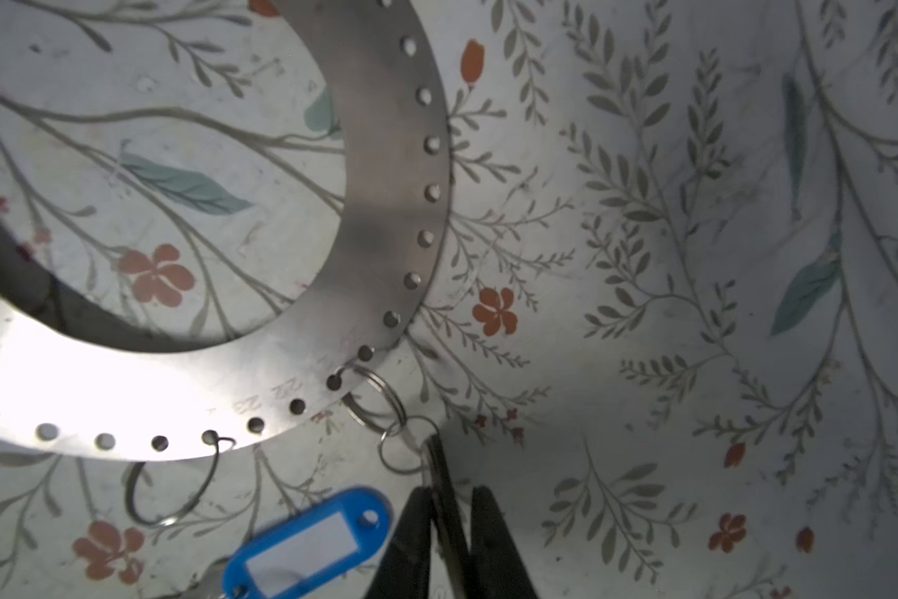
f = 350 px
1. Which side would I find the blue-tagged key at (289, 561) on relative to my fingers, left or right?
left
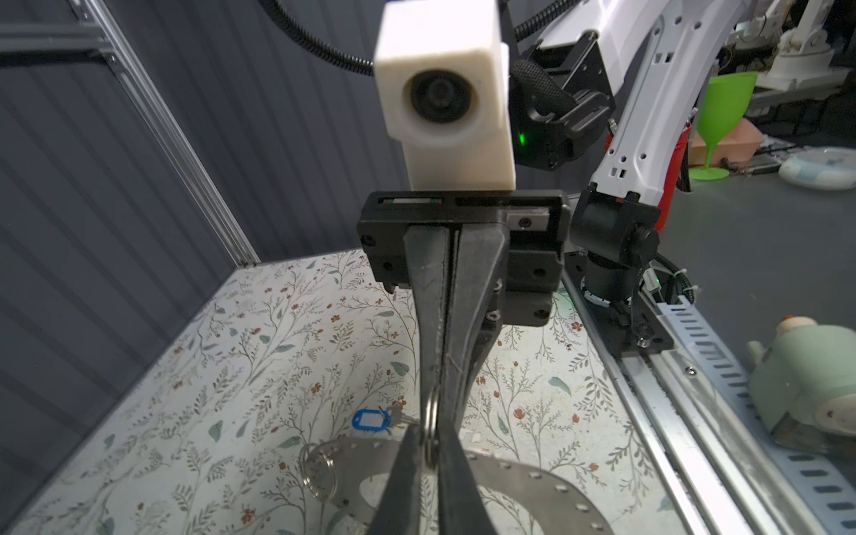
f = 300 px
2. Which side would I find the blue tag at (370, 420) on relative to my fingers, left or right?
left
